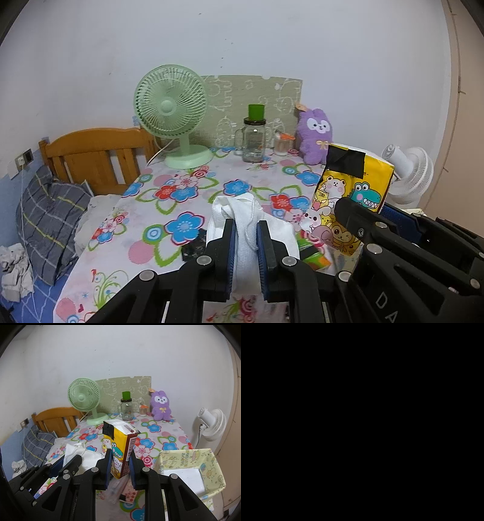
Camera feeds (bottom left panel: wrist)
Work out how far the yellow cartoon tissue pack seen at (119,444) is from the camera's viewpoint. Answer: Roughly 99 millimeters from the viewpoint.
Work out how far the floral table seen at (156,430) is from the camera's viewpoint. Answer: Roughly 475 millimeters from the viewpoint.
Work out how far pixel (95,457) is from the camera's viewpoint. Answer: Roughly 148 millimeters from the viewpoint.
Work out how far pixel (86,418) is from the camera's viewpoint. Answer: Roughly 726 millimeters from the viewpoint.
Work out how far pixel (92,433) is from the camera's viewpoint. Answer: Roughly 530 millimeters from the viewpoint.
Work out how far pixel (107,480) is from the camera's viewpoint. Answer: Roughly 70 millimeters from the viewpoint.
